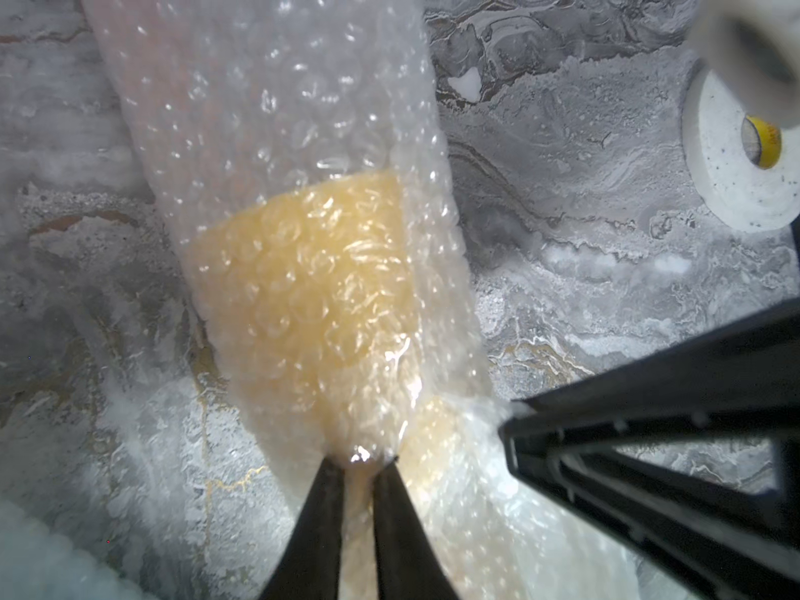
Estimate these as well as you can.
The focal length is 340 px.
Operator: From the tips of the fingers, how far forward along the approach axis is the white tape roll @ 743,172? Round it.
Robot: 18 centimetres
Operator: How far should the hand move laterally to line up with the white tape roll @ 743,172? Round it.
Robot: right 26 centimetres
Operator: What is the up/down distance the TCP must travel in the tool frame to align with the white tape roll @ 743,172? Round it.
Robot: up 5 centimetres
